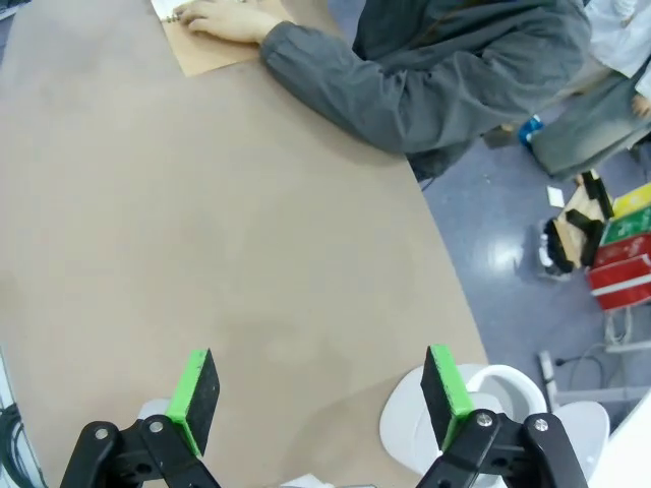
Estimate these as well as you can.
[INFO] the point at (x=263, y=172) z-depth: 451 millimetres.
[INFO] depth to the point at (x=536, y=136): 1762 millimetres.
[INFO] proximity winner the point at (x=278, y=83) vs the point at (x=185, y=180): The point at (x=185, y=180).
[INFO] the point at (x=563, y=364) depth from viewpoint: 1592 millimetres.
[INFO] the point at (x=543, y=291) / the point at (x=536, y=136) distance: 859 millimetres.
[INFO] line length the point at (x=563, y=364) to the point at (x=263, y=172): 1873 millimetres.
[INFO] distance from camera to the point at (x=313, y=448): 380 millimetres.
[INFO] range the point at (x=313, y=448) to the point at (x=278, y=83): 483 millimetres.
